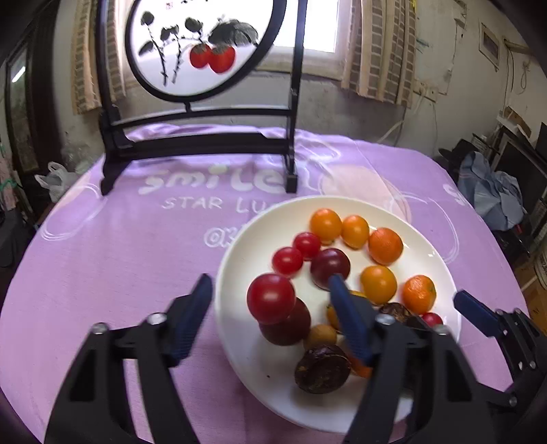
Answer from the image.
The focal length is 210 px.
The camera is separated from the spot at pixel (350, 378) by 132 millimeters.
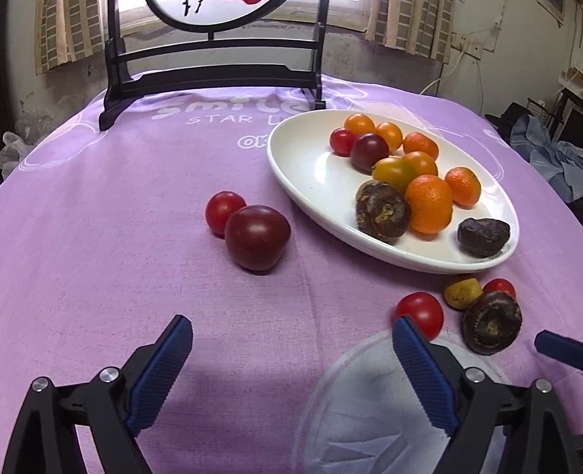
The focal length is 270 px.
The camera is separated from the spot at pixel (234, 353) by 136 millimeters.
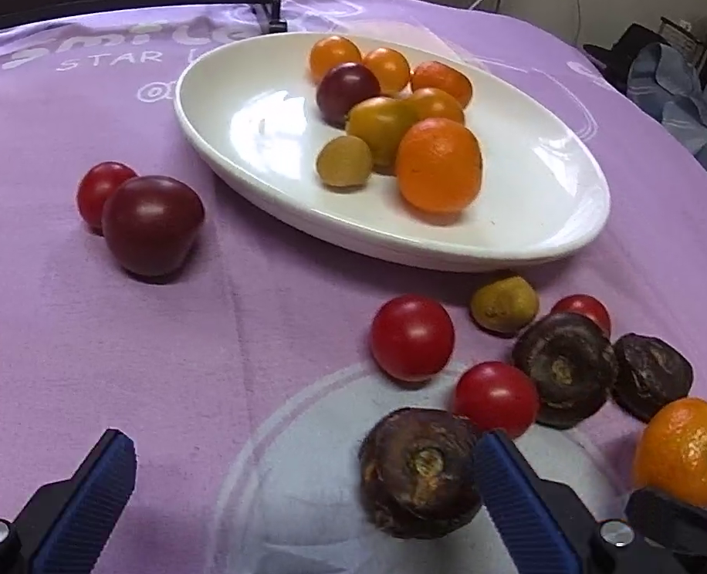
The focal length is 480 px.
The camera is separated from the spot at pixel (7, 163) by 211 millimeters.
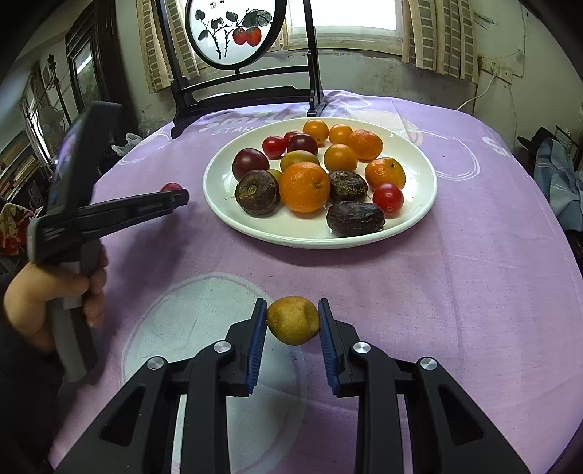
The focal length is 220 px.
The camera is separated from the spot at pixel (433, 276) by 157 millimeters.
